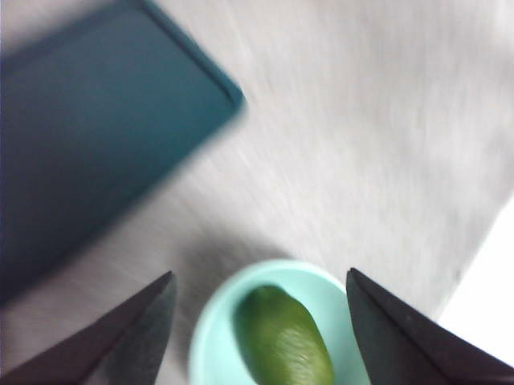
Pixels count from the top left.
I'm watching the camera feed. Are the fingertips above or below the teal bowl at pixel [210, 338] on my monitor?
The fingertips appear above the teal bowl at pixel [210, 338] in the image.
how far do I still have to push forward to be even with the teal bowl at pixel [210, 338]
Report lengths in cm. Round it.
About 10 cm, forward only.
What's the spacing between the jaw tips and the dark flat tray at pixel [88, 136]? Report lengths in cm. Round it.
22 cm away.
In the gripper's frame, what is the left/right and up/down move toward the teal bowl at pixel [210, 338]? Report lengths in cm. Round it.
It's 4 cm left and 11 cm down.
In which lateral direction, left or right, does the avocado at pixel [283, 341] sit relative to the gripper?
The answer is right.
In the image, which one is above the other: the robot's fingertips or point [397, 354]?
In the image, the robot's fingertips are above point [397, 354].
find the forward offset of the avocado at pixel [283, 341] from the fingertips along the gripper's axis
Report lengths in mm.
76 mm along the approach axis.
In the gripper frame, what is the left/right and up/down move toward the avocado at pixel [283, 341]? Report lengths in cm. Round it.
It's 1 cm right and 10 cm down.
